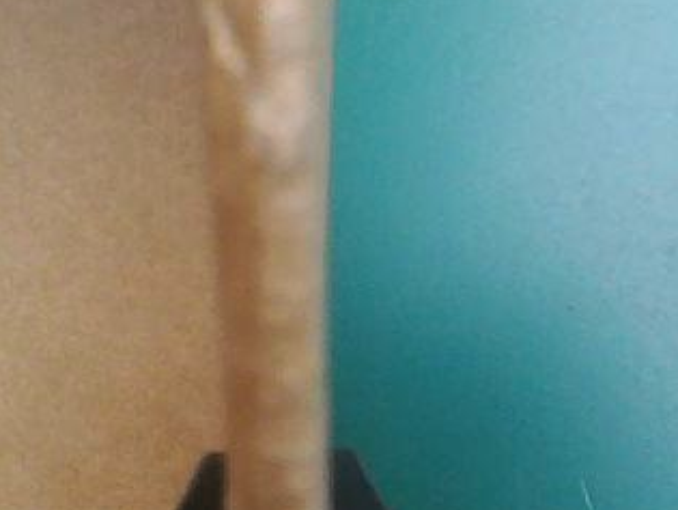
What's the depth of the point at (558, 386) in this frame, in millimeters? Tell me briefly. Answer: About 329 mm.
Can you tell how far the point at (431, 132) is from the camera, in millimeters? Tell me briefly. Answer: The depth is 356 mm.
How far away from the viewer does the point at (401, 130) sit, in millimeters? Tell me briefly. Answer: It's roughly 360 mm from the lens.
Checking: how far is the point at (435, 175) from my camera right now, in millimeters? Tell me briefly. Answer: It's about 353 mm away.
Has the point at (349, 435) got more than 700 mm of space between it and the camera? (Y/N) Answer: N.
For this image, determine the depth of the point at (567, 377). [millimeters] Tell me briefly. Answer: Its depth is about 328 mm.
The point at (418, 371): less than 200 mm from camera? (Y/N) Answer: N.
